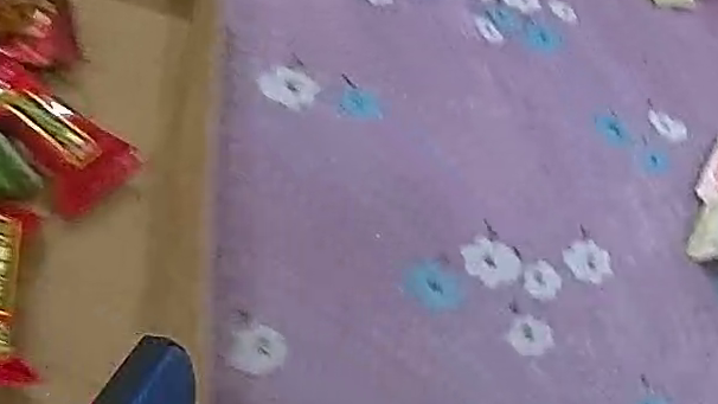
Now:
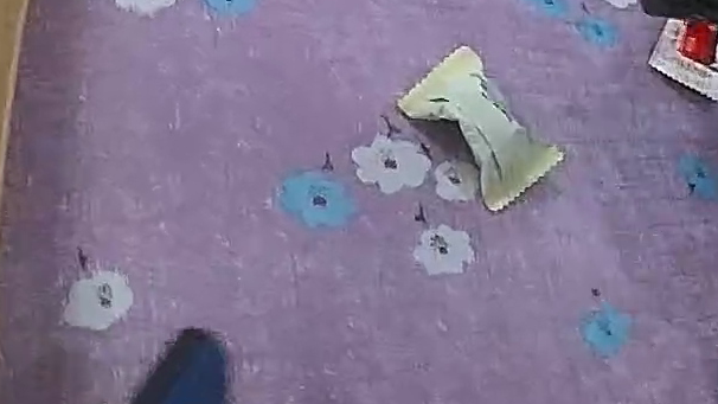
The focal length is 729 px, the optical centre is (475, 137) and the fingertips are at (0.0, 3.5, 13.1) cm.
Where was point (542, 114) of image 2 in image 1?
[608, 230]
